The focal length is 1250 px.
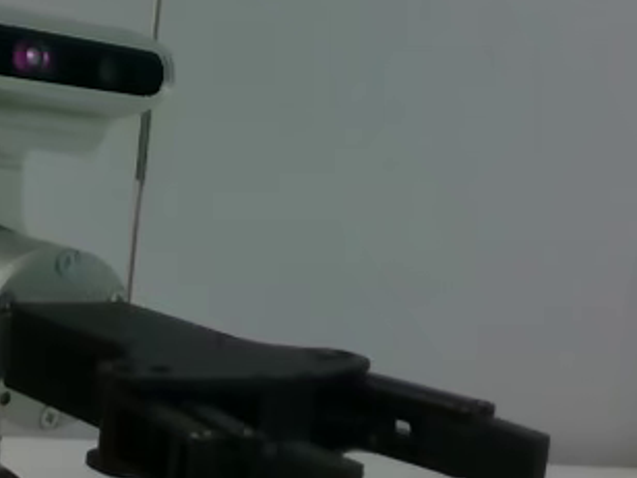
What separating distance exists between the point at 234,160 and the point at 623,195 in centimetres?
24.9

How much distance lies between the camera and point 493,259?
2.611 ft

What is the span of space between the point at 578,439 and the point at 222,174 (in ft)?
0.976

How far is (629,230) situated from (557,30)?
0.139m

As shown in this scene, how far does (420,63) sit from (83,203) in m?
0.218

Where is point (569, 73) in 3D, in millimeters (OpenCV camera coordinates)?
(153, -101, 776)

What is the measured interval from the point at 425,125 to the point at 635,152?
13.8 cm

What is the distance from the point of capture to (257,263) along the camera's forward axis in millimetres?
760

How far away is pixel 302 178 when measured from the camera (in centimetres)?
75.4

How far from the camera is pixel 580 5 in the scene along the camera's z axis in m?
0.767

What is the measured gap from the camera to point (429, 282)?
79.0 centimetres

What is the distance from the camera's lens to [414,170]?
30.29 inches

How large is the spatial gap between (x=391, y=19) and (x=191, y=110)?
131 mm

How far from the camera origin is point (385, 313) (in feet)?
2.585

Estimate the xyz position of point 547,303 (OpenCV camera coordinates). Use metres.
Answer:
(0.144, 0.040, 0.811)

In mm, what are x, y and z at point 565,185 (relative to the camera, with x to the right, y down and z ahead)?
(153, -34, 794)

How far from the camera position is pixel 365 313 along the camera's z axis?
78.4 centimetres

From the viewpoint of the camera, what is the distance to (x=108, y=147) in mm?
720
